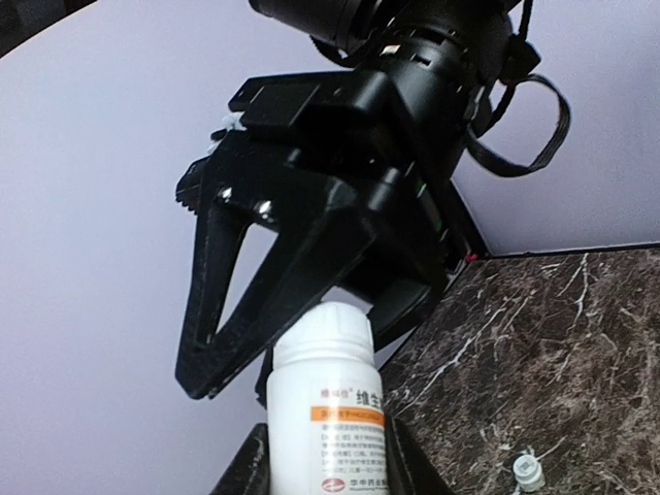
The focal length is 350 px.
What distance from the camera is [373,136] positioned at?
8.3cm

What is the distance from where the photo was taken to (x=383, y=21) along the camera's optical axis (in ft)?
0.46

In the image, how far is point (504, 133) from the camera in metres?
0.60

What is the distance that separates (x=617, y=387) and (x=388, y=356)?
463mm

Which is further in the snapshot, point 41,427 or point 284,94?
point 41,427

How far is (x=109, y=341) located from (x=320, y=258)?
0.55m

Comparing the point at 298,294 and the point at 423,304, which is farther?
the point at 423,304

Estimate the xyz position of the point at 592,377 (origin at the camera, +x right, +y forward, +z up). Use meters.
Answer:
(0.341, 0.334, -0.162)

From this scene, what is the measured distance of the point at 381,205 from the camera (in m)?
0.09

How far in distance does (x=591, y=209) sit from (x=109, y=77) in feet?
3.03

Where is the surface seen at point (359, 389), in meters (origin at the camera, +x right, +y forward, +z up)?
(0.009, 0.082, -0.034)

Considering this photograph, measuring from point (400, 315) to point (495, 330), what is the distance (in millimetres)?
508

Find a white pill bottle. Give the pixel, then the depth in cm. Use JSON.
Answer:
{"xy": [326, 407], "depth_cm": 7.7}

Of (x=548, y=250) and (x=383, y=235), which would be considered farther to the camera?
(x=548, y=250)

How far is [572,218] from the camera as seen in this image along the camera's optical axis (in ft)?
1.93

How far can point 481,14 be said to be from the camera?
11.5 centimetres

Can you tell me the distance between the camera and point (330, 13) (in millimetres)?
134

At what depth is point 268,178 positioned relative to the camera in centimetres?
9.4
